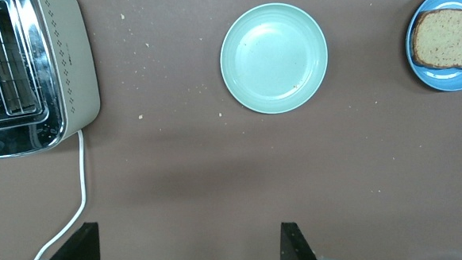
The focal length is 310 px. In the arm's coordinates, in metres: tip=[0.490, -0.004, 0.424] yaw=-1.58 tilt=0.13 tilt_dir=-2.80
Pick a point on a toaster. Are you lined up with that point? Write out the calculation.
Toaster: pixel (23, 21)
Spot straight below the gripper: (195, 98)
Gap right in the image ≈ -0.204 m
Gap up in the image ≈ 0.131 m
Image right, in the arm's axes = (cos(yaw), sin(yaw)) = (cos(-1.58), sin(-1.58)) = (-0.009, -1.000)
Image up, in the arm's axes = (-sin(yaw), cos(yaw)) = (1.000, -0.009)
Move = gap right × image right + gap up × image up = -0.204 × (-0.009, -1.000) + 0.131 × (1.000, -0.009) = (0.133, 0.203) m
New position = tip + move = (0.490, -0.004) + (0.133, 0.203) = (0.623, 0.199) m
Distance to move = √(0.133² + 0.203²) = 0.243 m
Lined up (within 0.02 m)? 0.243 ≥ 0.02, so no
